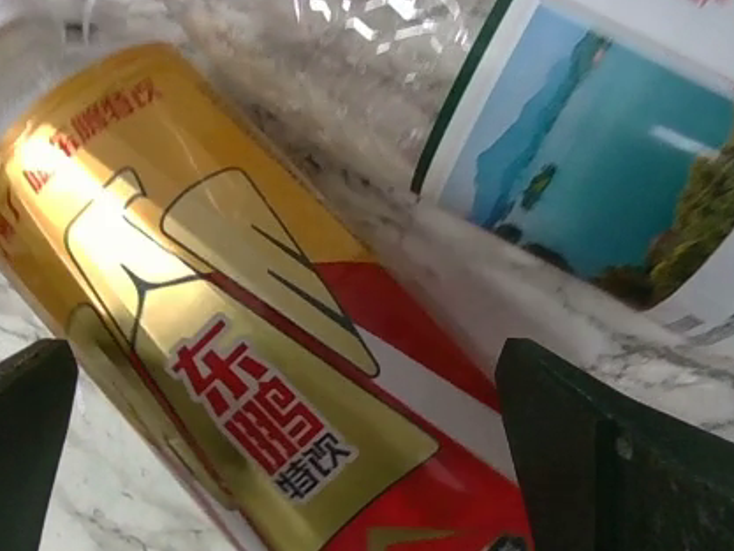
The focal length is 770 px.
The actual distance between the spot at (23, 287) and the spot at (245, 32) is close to 0.084 meters.
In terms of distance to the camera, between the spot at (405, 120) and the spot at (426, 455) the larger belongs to the spot at (405, 120).
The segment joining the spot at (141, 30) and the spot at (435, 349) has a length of 0.119 meters.
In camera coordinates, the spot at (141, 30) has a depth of 0.199 meters.
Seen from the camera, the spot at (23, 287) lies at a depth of 0.158 meters.
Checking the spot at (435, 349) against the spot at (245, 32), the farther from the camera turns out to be the spot at (245, 32).
